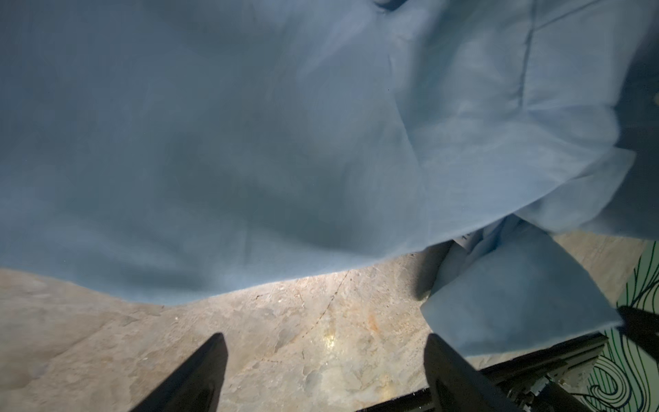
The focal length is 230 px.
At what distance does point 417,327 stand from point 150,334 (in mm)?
222

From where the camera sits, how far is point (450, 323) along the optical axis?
0.172 m

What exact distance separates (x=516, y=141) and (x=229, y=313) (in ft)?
0.606

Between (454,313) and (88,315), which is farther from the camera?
(454,313)

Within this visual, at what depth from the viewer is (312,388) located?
19.7 cm

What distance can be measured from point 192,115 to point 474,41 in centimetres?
13.2

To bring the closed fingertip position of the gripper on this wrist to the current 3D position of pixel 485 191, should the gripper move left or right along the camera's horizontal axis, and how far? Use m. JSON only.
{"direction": "right", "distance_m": 0.085}

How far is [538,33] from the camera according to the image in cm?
9.9

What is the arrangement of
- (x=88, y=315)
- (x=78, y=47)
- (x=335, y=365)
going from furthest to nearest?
(x=335, y=365) → (x=88, y=315) → (x=78, y=47)

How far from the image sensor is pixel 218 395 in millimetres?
86

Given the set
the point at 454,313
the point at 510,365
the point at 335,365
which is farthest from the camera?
the point at 510,365

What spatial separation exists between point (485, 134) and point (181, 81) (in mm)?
143

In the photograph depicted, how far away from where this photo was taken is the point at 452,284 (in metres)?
0.172

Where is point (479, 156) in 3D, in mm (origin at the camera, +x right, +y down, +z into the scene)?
(78, -26, 116)

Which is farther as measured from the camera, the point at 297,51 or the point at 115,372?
the point at 115,372

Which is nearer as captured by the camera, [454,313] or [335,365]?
[454,313]

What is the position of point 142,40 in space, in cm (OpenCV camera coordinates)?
(-7.4, -6.6, 9.5)

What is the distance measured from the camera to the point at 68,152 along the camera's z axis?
0.316ft

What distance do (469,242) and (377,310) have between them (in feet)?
0.301

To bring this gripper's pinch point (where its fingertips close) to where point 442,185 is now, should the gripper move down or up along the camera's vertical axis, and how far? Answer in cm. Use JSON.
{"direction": "up", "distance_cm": 6.4}

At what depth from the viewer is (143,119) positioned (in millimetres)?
102

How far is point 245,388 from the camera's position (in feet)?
0.558

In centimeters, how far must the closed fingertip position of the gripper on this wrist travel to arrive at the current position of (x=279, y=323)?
8.2

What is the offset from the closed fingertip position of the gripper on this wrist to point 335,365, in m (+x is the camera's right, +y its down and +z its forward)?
(0.010, 0.074, 0.107)

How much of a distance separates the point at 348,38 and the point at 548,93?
9.4cm

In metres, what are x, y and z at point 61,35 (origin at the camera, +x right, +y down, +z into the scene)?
(-0.099, -0.062, 0.087)

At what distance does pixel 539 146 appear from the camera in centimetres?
11.2
